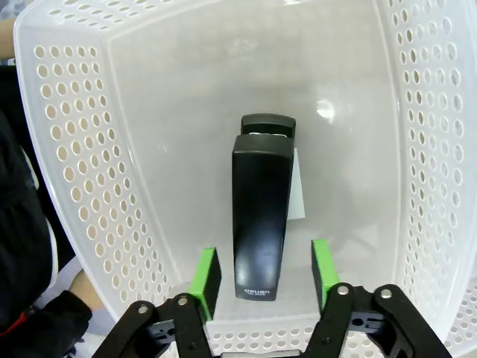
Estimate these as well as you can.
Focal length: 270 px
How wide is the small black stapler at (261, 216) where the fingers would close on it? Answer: Probably around 2.8 centimeters.
